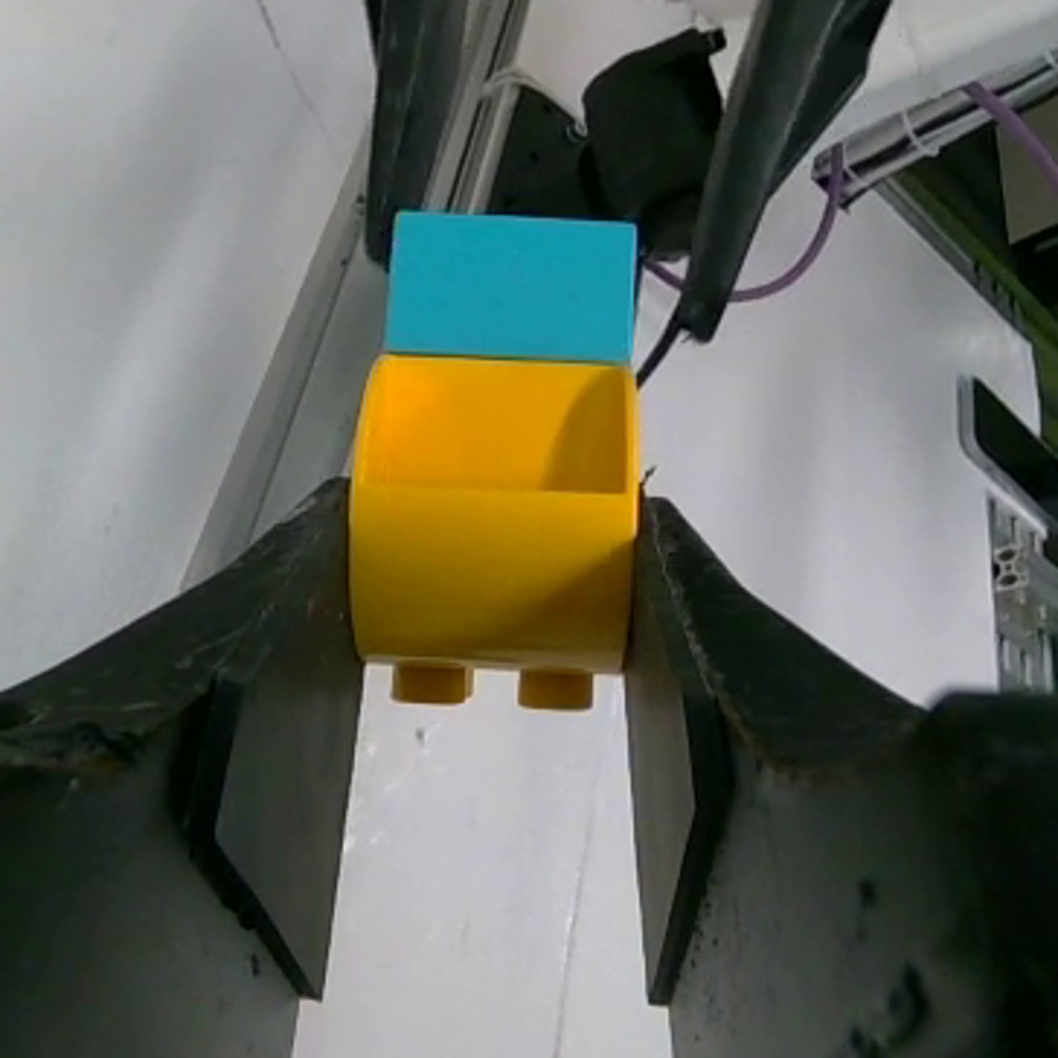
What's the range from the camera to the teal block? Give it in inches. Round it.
The camera sees the teal block at a depth of 6 inches.
